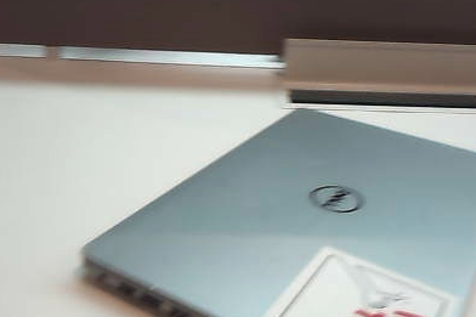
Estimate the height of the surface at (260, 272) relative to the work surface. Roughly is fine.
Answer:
Its height is 2 cm.
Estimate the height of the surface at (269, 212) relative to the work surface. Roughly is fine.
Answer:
It's 2 cm up.
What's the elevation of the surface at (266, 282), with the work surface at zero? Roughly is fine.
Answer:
It's 2 cm up.
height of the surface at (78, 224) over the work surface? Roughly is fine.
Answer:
It's 0 cm up.
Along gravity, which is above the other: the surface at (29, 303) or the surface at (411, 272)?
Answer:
It's the surface at (411, 272).
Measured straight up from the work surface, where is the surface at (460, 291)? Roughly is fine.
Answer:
It's 2 cm up.
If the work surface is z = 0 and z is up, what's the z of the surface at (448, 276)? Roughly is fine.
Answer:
It's 2 cm up.
